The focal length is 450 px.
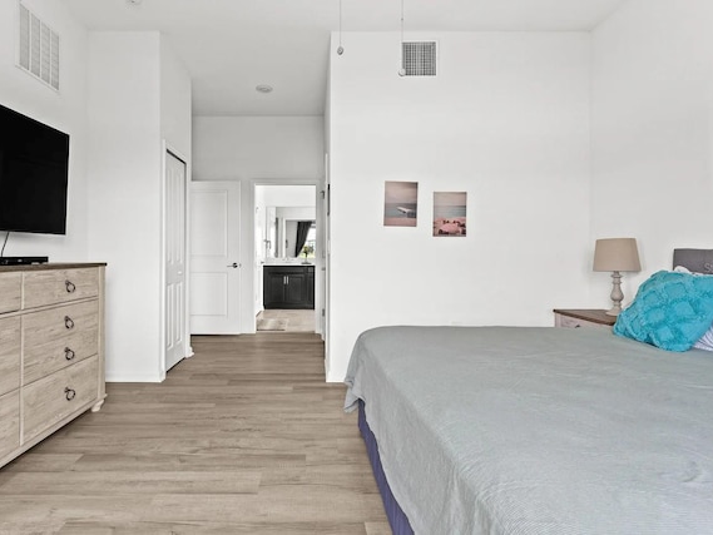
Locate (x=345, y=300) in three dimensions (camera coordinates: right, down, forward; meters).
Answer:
(-0.09, 0.27, 3.69)

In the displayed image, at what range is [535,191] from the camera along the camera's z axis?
12.2ft

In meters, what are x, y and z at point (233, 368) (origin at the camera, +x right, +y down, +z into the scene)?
(-1.13, 0.93, 4.15)

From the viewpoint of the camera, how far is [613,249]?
302 centimetres

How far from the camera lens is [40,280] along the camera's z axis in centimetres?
232

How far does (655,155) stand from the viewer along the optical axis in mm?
2995

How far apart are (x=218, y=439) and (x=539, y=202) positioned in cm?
298

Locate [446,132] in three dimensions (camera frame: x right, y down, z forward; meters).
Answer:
(0.74, -1.10, 3.68)

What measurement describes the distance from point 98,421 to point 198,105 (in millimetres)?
3913

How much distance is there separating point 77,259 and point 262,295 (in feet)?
17.9

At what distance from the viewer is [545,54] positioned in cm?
370

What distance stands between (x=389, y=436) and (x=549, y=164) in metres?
3.00

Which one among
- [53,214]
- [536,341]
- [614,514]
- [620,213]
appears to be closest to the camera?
[614,514]

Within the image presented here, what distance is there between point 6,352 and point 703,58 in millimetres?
3971

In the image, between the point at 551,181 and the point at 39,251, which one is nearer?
the point at 39,251

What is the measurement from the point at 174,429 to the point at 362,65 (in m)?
2.99

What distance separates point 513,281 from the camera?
3.74m

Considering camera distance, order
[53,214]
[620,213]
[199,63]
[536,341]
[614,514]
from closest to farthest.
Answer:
[614,514], [536,341], [53,214], [620,213], [199,63]

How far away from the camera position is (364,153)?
366 centimetres

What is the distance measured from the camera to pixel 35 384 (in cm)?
227

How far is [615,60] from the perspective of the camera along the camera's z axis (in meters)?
3.40

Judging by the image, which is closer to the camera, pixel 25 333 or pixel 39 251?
pixel 25 333
